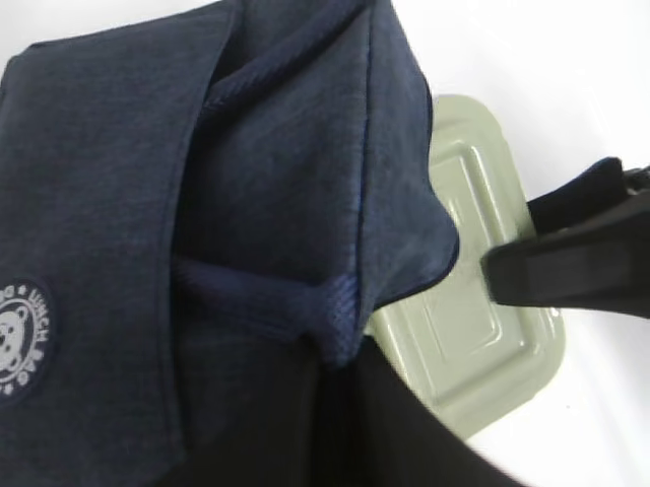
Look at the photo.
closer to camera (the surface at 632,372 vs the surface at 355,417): The surface at 355,417.
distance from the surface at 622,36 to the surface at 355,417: 67.2 centimeters.
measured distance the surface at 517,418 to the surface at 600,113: 34.1 centimeters.
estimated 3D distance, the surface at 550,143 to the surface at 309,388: 47.8 centimeters.
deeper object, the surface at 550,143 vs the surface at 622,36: The surface at 622,36.
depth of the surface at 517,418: 38.4 centimeters.
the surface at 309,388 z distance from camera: 8.7 centimeters.
